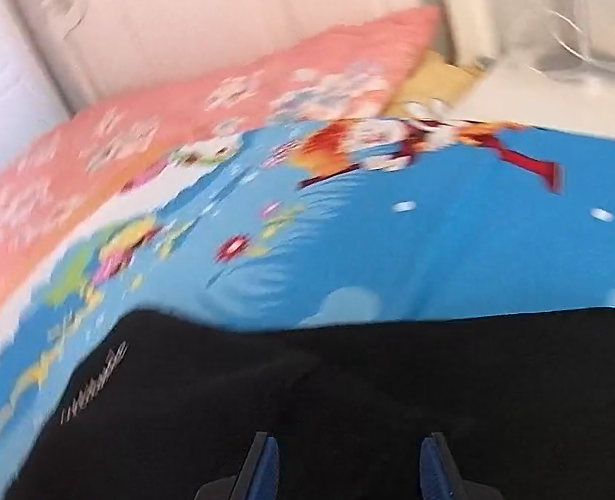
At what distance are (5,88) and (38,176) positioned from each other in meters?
1.003

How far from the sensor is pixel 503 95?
574mm

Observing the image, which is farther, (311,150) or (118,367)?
(311,150)

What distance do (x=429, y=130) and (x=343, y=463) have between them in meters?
0.368

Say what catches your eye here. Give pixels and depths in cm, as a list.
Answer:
- black pants (494, 407): 19.2 cm
- pink patterned cover (166, 139): 82.6 cm
- bright blue cartoon-print sheet (605, 258): 26.1 cm
- bed (494, 243): 30.6 cm

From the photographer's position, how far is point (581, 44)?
59.3 cm

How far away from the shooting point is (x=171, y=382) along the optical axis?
0.253 metres

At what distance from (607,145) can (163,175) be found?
0.586 metres

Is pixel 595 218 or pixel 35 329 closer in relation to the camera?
pixel 595 218

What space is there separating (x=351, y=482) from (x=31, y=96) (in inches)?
88.04

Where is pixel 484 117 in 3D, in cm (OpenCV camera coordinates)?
(21.8, -17.5, 53.7)

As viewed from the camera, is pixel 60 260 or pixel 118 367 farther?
pixel 60 260

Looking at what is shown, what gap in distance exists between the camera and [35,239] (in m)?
0.730

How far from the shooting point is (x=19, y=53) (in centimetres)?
168.2

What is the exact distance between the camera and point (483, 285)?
0.279m

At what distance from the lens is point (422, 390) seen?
213 mm

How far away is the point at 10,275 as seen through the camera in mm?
639

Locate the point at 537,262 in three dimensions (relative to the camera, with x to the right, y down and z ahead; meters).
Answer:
(0.152, 0.004, 0.280)
